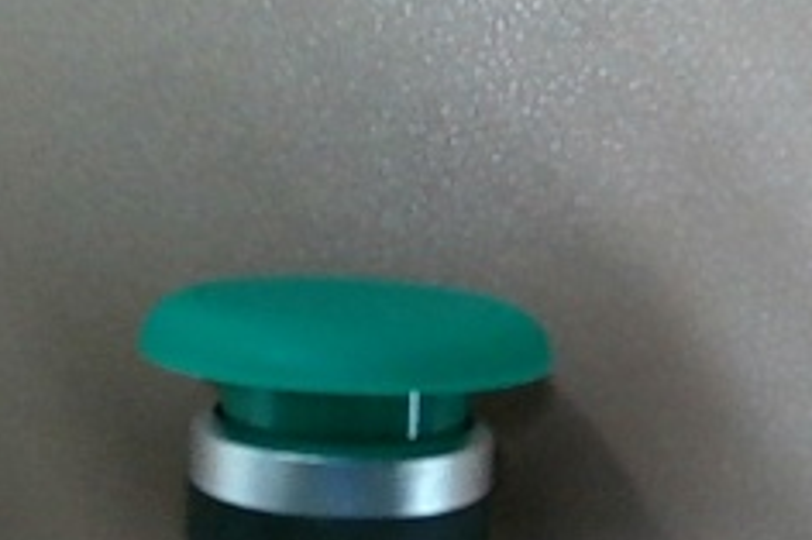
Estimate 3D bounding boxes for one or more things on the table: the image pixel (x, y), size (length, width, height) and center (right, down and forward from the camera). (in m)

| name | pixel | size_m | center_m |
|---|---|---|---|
| green push button switch | [294, 359] | [0.036, 0.015, 0.031] | [-0.005, 0.008, 0.132] |

